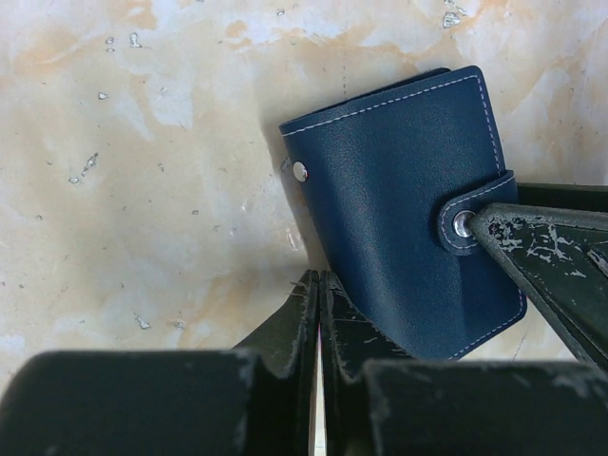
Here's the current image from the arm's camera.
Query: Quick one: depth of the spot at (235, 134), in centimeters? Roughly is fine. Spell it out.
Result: fourteen centimetres
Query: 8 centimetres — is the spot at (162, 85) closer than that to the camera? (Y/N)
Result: N
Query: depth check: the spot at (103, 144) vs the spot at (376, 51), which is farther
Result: the spot at (376, 51)
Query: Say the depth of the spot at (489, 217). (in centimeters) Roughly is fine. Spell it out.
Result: fourteen centimetres
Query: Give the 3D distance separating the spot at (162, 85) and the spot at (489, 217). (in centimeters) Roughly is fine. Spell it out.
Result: eleven centimetres
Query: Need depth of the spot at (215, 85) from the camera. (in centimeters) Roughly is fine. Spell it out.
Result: thirteen centimetres
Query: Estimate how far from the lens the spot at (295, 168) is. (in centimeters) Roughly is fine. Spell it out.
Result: thirteen centimetres
